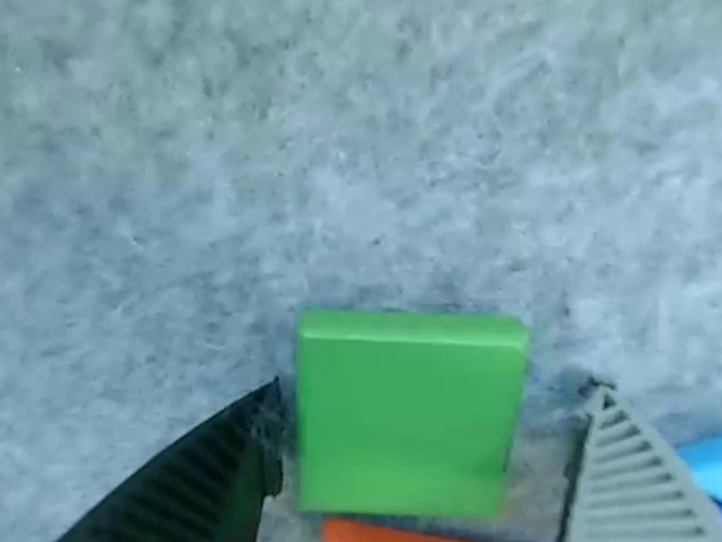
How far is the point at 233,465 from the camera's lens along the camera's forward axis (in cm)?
10.3

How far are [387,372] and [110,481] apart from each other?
0.186 ft

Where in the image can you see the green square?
(408, 416)

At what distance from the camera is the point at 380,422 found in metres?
0.108

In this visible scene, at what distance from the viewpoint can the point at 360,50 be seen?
0.099 metres

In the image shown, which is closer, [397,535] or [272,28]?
[272,28]

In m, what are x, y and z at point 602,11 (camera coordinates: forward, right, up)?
(0.098, 0.033, 0.035)

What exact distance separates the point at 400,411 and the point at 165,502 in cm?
3.7

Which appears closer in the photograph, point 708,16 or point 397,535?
point 708,16

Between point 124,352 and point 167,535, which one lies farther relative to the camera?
point 124,352

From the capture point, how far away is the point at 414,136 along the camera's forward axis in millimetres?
103

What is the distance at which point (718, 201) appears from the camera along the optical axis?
10.7cm

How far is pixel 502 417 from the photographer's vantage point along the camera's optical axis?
0.108 meters

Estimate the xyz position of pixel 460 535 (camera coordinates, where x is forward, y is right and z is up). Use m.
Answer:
(0.127, 0.018, -0.048)

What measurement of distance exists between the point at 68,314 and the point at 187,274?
0.021m

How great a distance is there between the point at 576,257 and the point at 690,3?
0.123ft

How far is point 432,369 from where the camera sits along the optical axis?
0.105m

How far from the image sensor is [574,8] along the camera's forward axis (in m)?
0.098
